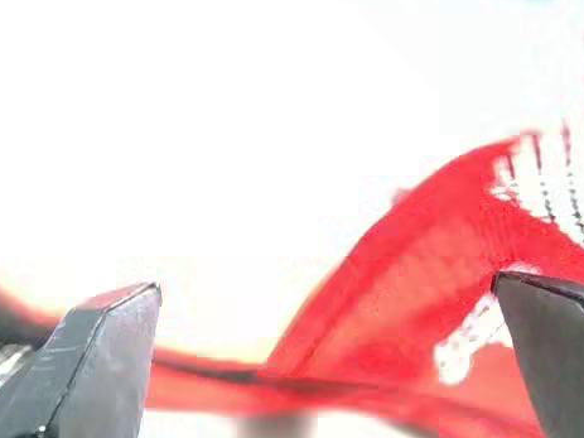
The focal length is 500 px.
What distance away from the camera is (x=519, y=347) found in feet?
0.342

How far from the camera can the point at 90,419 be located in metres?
0.070

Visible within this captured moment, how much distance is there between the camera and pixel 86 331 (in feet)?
0.248

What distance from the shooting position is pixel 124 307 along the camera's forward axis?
0.088m

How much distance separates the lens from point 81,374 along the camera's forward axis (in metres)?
0.068

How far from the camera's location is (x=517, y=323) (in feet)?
0.340
